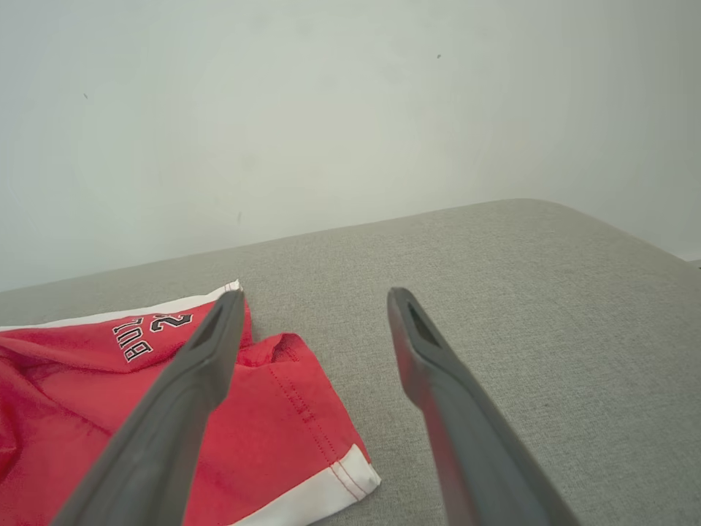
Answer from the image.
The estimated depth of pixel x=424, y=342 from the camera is 90 mm.
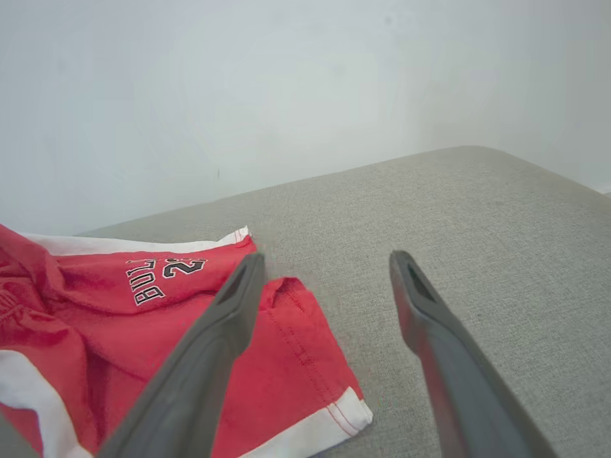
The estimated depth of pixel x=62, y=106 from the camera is 609 mm.
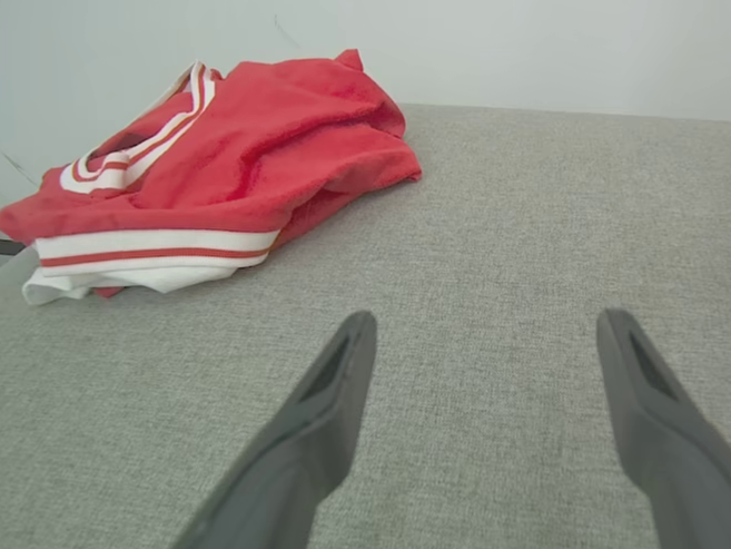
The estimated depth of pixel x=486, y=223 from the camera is 279 mm.
